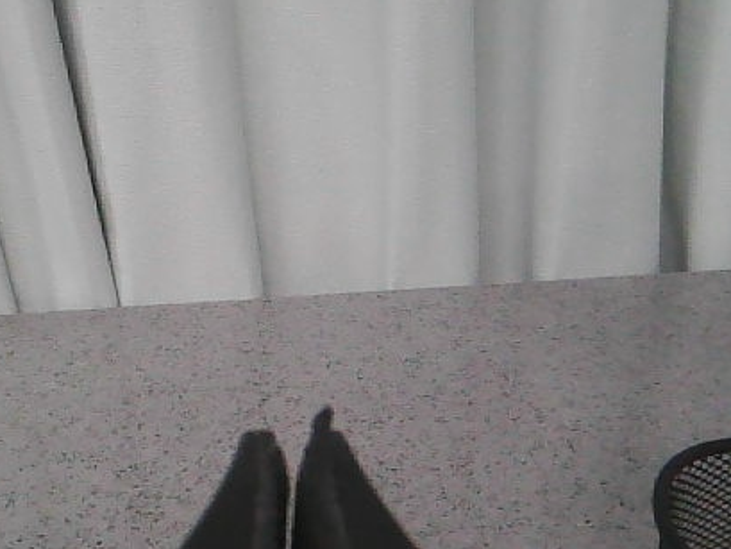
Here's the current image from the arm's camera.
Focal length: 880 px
[request] What is the Euclidean distance between the point at (567,211) and the point at (499,156) (cm)? No need to be exact. Return JSON.
[reply] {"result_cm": 6}
[request] Report the point-to-point distance between the point at (329,535) and the point at (440,151). Use cm. No need to be exact. Return JSON.
[reply] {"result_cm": 52}
[request] How far is the point at (621,337) from me, looking through this camera (cm)? No need to be exact. Return JSON.
[reply] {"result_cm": 59}
[request] What is the Euclidean distance between the point at (184,122) and the point at (621,337) (cm)? No need to be exact. Return JSON.
[reply] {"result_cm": 31}
[request] Next: depth of the point at (184,122) minus depth of the point at (329,535). Use cm. No need to be exact. Return JSON.
[reply] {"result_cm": 48}
[request] Which is more close to camera, the point at (415,412) or the point at (440,151)? Return JSON.
[reply] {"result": "point at (415,412)"}
[request] What's the depth to the point at (567,211) (cm)? No need to be exact. Return JSON.
[reply] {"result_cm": 63}
[request] What's the distance to the point at (499,156) from the camera position (cm)? No need to be exact. Return JSON.
[reply] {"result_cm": 63}
